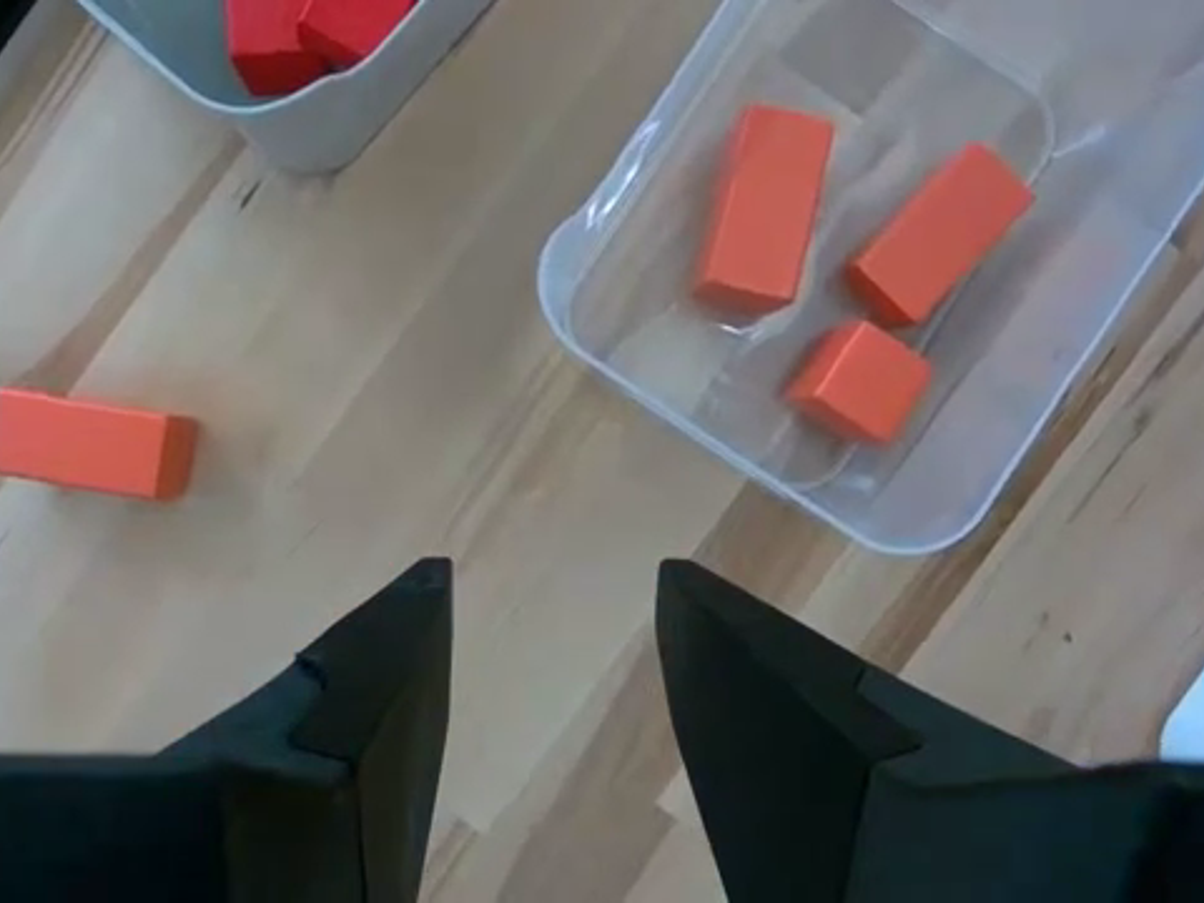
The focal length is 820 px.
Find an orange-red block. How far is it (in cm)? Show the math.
Pixel: (73, 442)
Endpoints: (83, 487), (97, 405)
Apparent span = sqrt((97 - 83)^2 + (487 - 405)^2) = 83 px
Real span: about 2.8 cm
Depth = focal length * real span / apparent span = 820 * 2.8 / 83 = 27.7 cm
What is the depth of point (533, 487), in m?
0.298
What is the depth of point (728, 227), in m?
0.263
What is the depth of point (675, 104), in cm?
29.4
